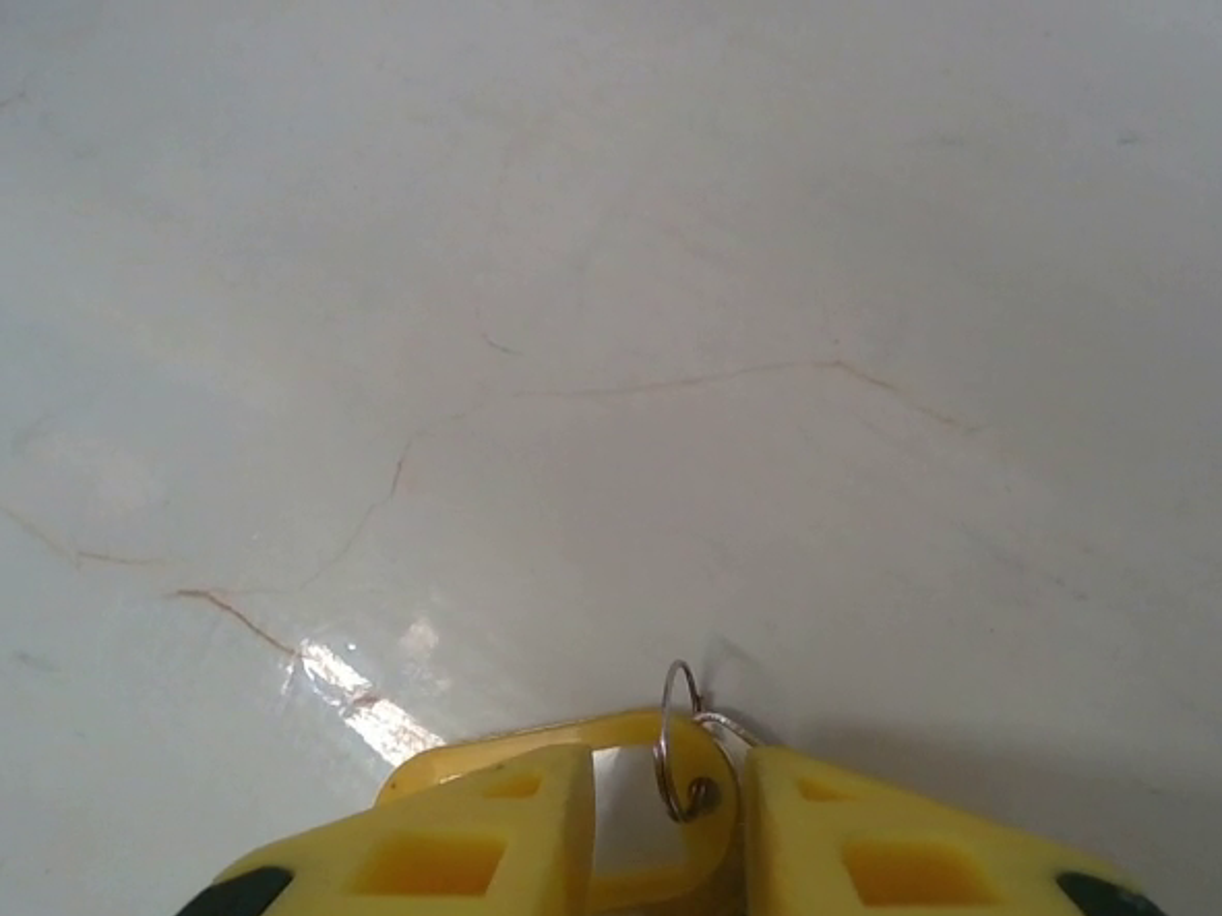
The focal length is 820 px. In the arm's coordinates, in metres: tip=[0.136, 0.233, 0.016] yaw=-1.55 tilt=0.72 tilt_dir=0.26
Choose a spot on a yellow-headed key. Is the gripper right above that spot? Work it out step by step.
Yellow-headed key: pixel (600, 728)
Where the gripper would land: (674, 783)
Gap right in the image: about -0.010 m
Gap up in the image: about 0.006 m
Image right, in the arm's axes = (cos(yaw), sin(yaw)) = (cos(-1.55), sin(-1.55)) = (0.021, -1.000)
Image up, in the arm's axes = (-sin(yaw), cos(yaw)) = (1.000, 0.021)
Move = gap right * image right + gap up * image up = -0.010 * (0.021, -1.000) + 0.006 * (1.000, 0.021) = (0.006, 0.010) m
New position = tip + move = (0.136, 0.233) + (0.006, 0.010) = (0.142, 0.243) m
Distance to move = sqrt(0.006^2 + 0.010^2) = 0.012 m
Lined up (within 0.02 m)? 0.012 < 0.02, so yes
